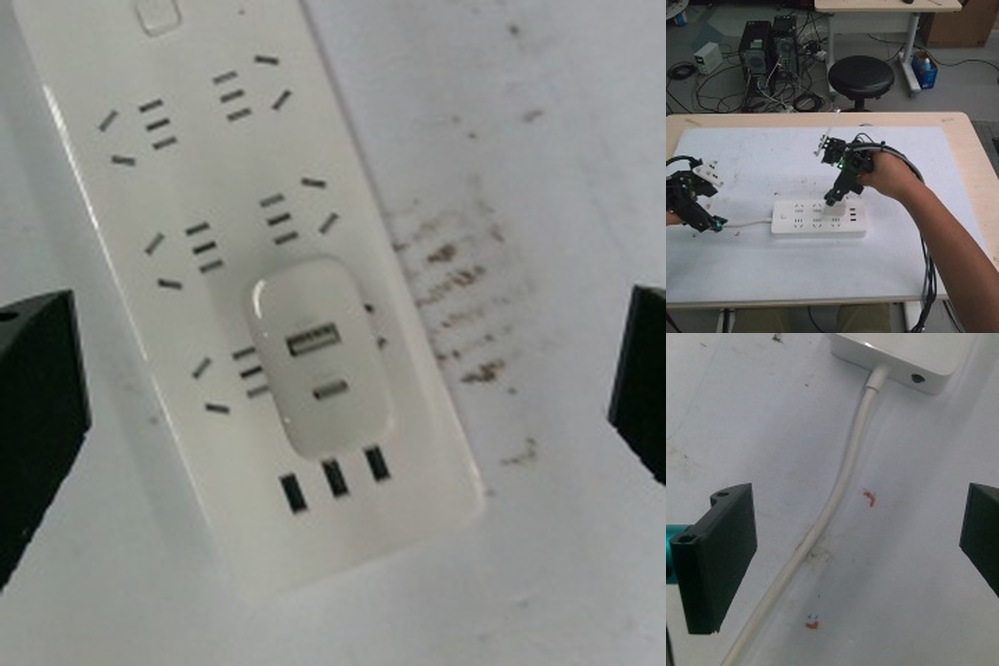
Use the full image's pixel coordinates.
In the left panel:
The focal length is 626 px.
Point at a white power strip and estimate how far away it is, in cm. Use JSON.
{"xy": [167, 179], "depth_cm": 19.8}
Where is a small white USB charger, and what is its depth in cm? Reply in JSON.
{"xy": [320, 354], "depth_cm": 19.7}
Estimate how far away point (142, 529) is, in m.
0.23
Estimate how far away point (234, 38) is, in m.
0.20
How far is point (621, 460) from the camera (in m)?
0.23
